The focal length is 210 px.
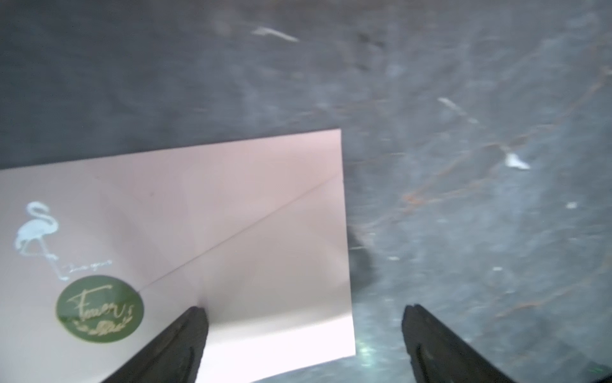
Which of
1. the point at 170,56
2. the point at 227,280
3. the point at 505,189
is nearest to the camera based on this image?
the point at 170,56

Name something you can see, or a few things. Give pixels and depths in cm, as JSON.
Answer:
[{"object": "pink envelope", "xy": [231, 216], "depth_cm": 8.9}]

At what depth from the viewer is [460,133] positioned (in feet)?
0.336

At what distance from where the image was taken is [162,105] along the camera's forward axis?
0.076 m

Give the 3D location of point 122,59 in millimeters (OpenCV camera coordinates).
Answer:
(-60, -41, 71)

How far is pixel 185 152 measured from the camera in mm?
81

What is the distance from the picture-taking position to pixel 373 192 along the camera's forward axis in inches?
3.94

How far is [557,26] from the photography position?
0.328 ft

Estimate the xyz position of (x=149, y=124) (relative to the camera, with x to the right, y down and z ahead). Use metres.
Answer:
(-0.055, -0.022, 0.077)

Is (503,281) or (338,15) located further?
(503,281)

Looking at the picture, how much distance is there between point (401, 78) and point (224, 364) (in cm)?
14.9

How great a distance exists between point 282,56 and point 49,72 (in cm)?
7.5

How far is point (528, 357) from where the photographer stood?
0.155m

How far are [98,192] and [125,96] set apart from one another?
0.112 ft

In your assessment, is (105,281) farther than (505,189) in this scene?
No

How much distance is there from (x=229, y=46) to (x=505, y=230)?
16.4cm

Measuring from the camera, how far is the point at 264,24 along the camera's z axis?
7.7 cm

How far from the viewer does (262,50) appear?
0.078m
